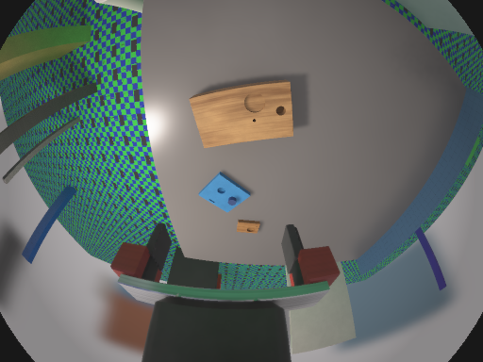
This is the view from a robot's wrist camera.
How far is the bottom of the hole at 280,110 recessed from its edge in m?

0.02 metres

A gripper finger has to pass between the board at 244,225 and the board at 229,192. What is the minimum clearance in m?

0.06 metres

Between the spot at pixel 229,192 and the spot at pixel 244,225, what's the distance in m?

0.16 metres

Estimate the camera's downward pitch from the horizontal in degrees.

51 degrees

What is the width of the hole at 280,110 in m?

0.02 metres

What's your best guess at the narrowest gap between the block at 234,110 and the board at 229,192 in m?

0.09 metres

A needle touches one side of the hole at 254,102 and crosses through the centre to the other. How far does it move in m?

0.04 metres

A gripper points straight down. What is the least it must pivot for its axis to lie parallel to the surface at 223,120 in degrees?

90 degrees

